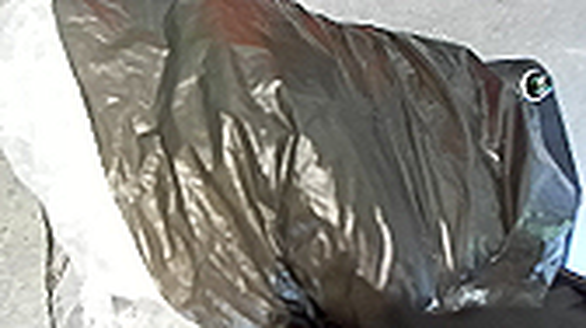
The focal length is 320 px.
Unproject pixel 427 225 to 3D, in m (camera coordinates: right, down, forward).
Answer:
(0.054, 0.025, 0.127)

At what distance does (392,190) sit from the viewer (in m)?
0.127

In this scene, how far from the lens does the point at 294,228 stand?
0.123 meters

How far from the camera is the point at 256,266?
122mm

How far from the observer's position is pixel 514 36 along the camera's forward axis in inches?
35.86

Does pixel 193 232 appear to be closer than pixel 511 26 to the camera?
Yes

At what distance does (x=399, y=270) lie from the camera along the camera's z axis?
0.394ft

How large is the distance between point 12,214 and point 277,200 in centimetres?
62.3

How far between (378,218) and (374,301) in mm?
32

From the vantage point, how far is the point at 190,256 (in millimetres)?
124

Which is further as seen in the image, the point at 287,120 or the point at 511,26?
the point at 511,26

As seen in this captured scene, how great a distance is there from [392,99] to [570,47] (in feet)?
3.887

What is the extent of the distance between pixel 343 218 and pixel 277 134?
1.64 inches

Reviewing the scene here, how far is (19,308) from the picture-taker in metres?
0.535

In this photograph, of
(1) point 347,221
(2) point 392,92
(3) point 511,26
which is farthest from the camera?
(3) point 511,26

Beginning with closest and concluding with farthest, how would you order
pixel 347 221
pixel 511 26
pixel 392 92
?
pixel 347 221 → pixel 392 92 → pixel 511 26

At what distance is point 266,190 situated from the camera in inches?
4.91

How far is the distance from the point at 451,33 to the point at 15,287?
1115 millimetres

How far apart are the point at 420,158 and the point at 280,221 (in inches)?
2.51

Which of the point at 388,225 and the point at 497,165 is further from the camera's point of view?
the point at 497,165

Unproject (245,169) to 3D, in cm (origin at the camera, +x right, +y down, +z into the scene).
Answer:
(-1.9, 0.2, 12.5)

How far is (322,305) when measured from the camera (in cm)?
12.4

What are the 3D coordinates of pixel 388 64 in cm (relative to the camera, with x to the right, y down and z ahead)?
(4.6, -4.8, 15.2)
